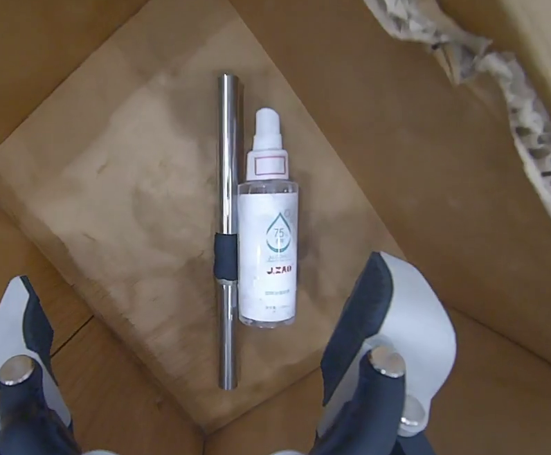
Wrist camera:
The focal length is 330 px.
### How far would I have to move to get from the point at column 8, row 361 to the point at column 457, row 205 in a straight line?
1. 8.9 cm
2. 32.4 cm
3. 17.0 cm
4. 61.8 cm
3. 17.0 cm

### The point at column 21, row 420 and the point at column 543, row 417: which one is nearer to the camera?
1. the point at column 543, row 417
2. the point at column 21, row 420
2. the point at column 21, row 420

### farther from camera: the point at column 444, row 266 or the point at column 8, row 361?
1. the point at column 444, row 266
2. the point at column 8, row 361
1. the point at column 444, row 266

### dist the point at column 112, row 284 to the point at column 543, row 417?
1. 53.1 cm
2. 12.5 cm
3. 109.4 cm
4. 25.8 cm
4. 25.8 cm

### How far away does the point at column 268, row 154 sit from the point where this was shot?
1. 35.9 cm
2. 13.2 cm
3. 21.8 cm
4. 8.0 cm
3. 21.8 cm

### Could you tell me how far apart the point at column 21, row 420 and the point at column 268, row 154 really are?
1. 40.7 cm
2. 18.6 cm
2. 18.6 cm

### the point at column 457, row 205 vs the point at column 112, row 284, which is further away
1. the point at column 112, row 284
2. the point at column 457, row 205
1. the point at column 112, row 284

